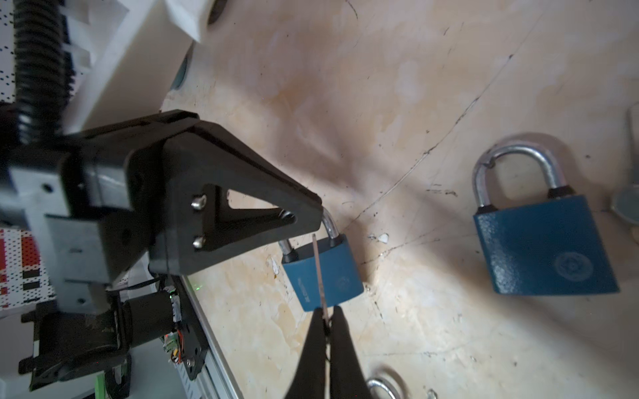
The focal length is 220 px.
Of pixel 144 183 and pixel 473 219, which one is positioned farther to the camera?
pixel 473 219

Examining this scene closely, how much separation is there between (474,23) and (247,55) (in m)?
0.220

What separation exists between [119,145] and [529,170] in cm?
16.7

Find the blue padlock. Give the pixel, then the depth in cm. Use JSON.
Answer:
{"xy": [340, 276], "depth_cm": 14.1}

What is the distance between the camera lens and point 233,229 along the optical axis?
0.131 meters

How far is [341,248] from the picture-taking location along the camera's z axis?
140mm

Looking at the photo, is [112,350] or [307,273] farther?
[112,350]

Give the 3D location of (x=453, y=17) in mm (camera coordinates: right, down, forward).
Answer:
(71, -91, 122)

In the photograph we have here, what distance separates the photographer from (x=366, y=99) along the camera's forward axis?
6.13 inches

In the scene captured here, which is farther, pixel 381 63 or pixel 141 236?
pixel 381 63

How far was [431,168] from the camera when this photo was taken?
12.9cm

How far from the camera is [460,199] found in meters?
0.120

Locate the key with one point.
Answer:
(316, 255)

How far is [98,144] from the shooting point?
2.95 inches

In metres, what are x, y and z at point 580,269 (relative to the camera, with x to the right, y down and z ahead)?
(0.096, 0.026, 0.083)

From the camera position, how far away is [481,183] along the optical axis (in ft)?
0.352

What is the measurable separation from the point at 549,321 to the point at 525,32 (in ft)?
0.405

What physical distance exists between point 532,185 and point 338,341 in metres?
0.107

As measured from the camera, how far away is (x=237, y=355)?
0.855ft
